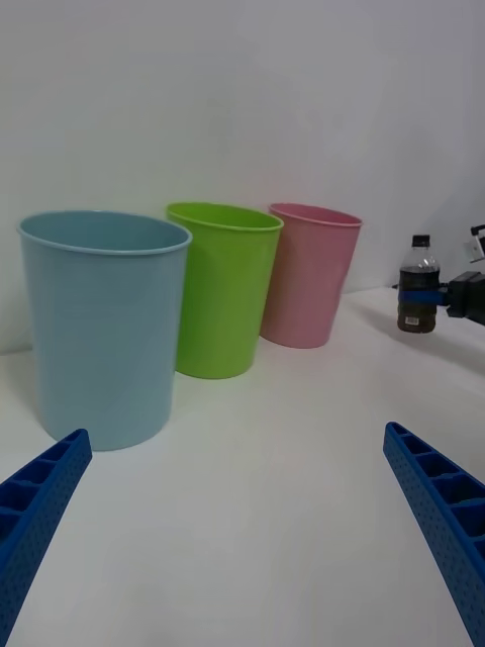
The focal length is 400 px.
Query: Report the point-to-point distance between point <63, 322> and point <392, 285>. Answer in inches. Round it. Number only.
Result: 34
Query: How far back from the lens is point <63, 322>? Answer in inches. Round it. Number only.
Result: 13
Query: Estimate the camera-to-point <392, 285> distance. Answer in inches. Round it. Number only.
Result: 40
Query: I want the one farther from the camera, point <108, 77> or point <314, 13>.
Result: point <314, 13>
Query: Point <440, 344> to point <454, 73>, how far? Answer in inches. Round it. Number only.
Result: 21
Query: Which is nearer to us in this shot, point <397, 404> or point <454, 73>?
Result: point <397, 404>
